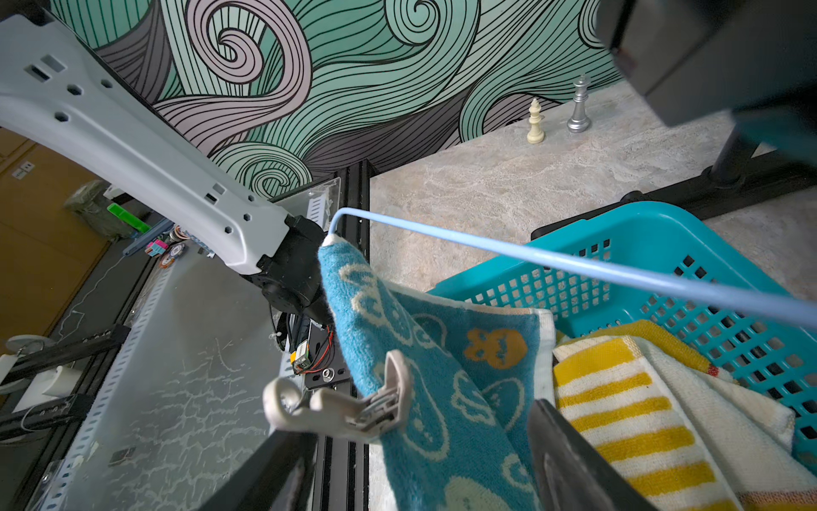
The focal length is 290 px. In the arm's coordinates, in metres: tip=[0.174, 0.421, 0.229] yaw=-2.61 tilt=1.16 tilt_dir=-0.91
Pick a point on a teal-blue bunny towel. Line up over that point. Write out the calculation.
Teal-blue bunny towel: at (475, 350)
Spot straight below the gripper: (486, 470)
Offset right in the picture: about 0.009 m, ignoring height (the point only appears left of the landing spot because of the viewpoint)
Offset up in the picture: about 0.073 m
Picture right, in the arm's axes = (cos(yaw), sin(yaw)) = (cos(-2.61), sin(-2.61)) = (-0.862, -0.507)
Picture up, in the arm's axes = (-sin(yaw), cos(yaw)) = (0.507, -0.862)
Move = offset right * picture right + offset up * picture up = 0.009 * (-0.862, -0.507) + 0.073 * (0.507, -0.862) = (0.029, -0.067) m
Goal = tip + move = (0.174, 0.421) + (0.029, -0.067) = (0.203, 0.354) m
Distance to move = sqrt(0.029^2 + (-0.067)^2) = 0.073 m
Already lined up (within 0.02 m)? 0.073 >= 0.02, so no
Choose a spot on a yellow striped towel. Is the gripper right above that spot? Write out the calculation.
Yellow striped towel: at (617, 401)
Spot straight below the gripper: (486, 470)
Offset right in the picture: about 0.096 m
Offset up in the picture: about 0.028 m
Picture right, in the arm's axes = (cos(yaw), sin(yaw)) = (cos(-2.61), sin(-2.61)) = (-0.862, -0.507)
Picture up, in the arm's axes = (-sin(yaw), cos(yaw)) = (0.507, -0.862)
Move = offset right * picture right + offset up * picture up = 0.096 * (-0.862, -0.507) + 0.028 * (0.507, -0.862) = (-0.069, -0.073) m
Goal = tip + move = (0.174, 0.421) + (-0.069, -0.073) = (0.105, 0.348) m
Distance to move = sqrt((-0.069)^2 + (-0.073)^2) = 0.100 m
Lined up (within 0.02 m)? 0.100 >= 0.02, so no
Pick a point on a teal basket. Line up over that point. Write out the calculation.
Teal basket: at (645, 235)
Spot straight below the gripper: (486, 470)
Offset right in the picture: about 0.160 m
Offset up in the picture: about 0.142 m
Picture right, in the arm's axes = (cos(yaw), sin(yaw)) = (cos(-2.61), sin(-2.61)) = (-0.862, -0.507)
Picture up, in the arm's axes = (-sin(yaw), cos(yaw)) = (0.507, -0.862)
Move = offset right * picture right + offset up * picture up = 0.160 * (-0.862, -0.507) + 0.142 * (0.507, -0.862) = (-0.066, -0.204) m
Goal = tip + move = (0.174, 0.421) + (-0.066, -0.204) = (0.108, 0.217) m
Distance to move = sqrt((-0.066)^2 + (-0.204)^2) = 0.214 m
Already lined up (within 0.02 m)? 0.214 >= 0.02, so no
